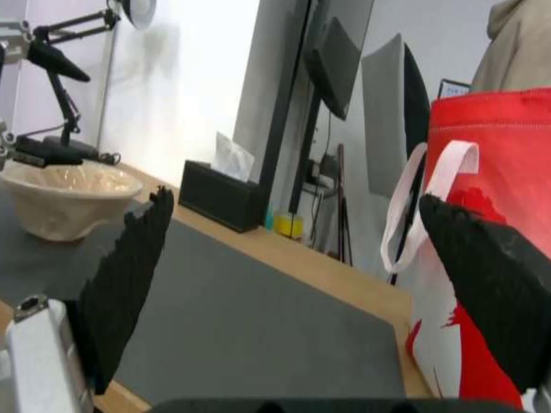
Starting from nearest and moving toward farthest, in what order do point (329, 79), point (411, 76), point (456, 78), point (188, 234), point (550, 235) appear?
point (550, 235) < point (188, 234) < point (329, 79) < point (411, 76) < point (456, 78)

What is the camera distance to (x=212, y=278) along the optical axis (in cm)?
49.7

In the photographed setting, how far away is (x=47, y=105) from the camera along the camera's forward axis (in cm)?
115.0

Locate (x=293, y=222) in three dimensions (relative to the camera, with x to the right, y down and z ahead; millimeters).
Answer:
(77, 50, 1293)

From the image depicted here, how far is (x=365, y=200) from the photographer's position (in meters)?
2.929

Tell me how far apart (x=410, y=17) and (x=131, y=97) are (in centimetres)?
254.1

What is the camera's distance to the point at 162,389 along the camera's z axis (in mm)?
288

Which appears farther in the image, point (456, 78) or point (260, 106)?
point (456, 78)

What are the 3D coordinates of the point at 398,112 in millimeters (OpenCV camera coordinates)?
(691, -395, 1682)

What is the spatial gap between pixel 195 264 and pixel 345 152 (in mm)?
2638

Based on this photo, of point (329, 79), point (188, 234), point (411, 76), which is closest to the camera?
point (188, 234)

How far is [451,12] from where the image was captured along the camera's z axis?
100.06 inches

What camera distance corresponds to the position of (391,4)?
271.6 centimetres

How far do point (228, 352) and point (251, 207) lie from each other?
480mm

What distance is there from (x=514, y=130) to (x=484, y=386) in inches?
6.87

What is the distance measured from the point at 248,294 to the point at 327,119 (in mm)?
2684

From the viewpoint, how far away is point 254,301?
482 millimetres

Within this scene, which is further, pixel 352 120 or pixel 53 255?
pixel 352 120

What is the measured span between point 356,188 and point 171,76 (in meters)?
2.259

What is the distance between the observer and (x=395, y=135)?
5.782ft

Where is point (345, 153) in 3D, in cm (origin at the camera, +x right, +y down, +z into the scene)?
(68.8, -39.2, 297.6)

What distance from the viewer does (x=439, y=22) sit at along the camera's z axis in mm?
2577
